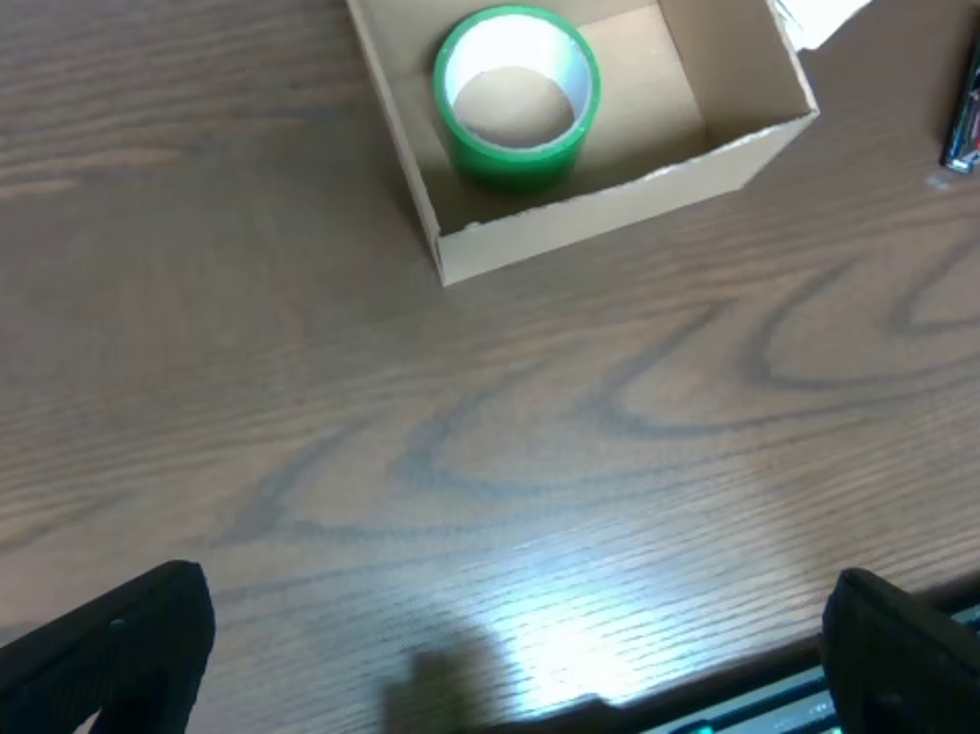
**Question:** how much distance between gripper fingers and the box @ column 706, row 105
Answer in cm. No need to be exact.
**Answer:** Roughly 38 centimeters

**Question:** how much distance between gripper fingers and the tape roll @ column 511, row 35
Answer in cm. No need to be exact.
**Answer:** Roughly 36 centimeters

